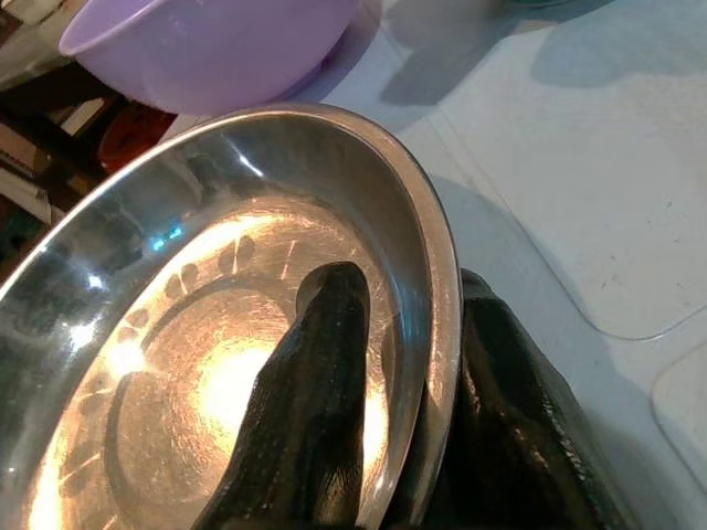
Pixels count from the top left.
(1) Is pixel (538, 287) nearer the camera than pixel (537, 85), or is it the reverse?
[A] pixel (538, 287)
[B] pixel (537, 85)
Solution: A
(2) Is pixel (259, 88) nearer the camera than pixel (239, 116), or is it the reverse?
[A] pixel (259, 88)
[B] pixel (239, 116)
Solution: B
(3) Is pixel (281, 412) nearer the camera than pixel (206, 161), or is it the reverse?
[A] pixel (206, 161)
[B] pixel (281, 412)
Solution: B
(4) how far away is pixel (510, 467) from the camera in this shot
[A] 19 millimetres
[B] 34 millimetres
[C] 60 millimetres
[D] 107 millimetres
Solution: C
(5) What's the spatial distance between pixel (510, 467) and pixel (537, 85)?
[A] 238 millimetres
[B] 117 millimetres
[C] 58 millimetres
[D] 481 millimetres
Solution: B
